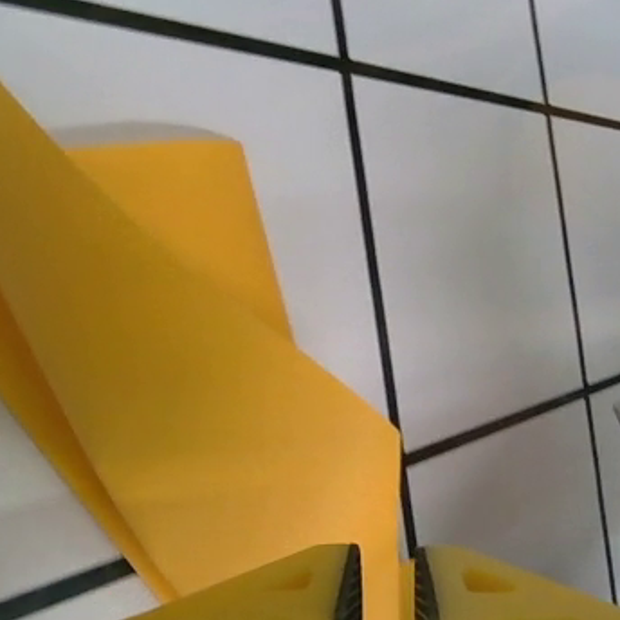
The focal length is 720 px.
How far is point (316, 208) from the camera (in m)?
0.166
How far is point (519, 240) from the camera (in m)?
0.228
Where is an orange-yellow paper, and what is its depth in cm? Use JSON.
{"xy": [100, 278], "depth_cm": 11.9}
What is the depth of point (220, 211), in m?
0.145
